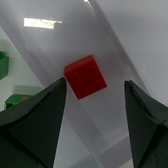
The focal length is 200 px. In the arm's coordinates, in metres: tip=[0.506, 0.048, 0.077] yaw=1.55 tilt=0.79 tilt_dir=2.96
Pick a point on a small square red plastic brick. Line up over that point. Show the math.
Small square red plastic brick: pixel (85, 76)
Going straight down, the gripper lands at: (90, 75)
Error right in the picture: about -0.005 m
Error up in the picture: about -0.001 m
Picture right, in the arm's axes = (cos(yaw), sin(yaw)) = (cos(1.55), sin(1.55)) = (0.021, 1.000)
Picture up, in the arm's axes = (-sin(yaw), cos(yaw)) = (-1.000, 0.021)
Move = error right * picture right + error up * picture up = -0.005 * (0.021, 1.000) + (-0.001) * (-1.000, 0.021) = (0.001, -0.005) m
Goal = tip + move = (0.506, 0.048) + (0.001, -0.005) = (0.507, 0.043) m
Distance to move = sqrt(0.001^2 + (-0.005)^2) = 0.005 m
Lined up to begin with (within 0.02 m)? 0.005 < 0.02, so yes
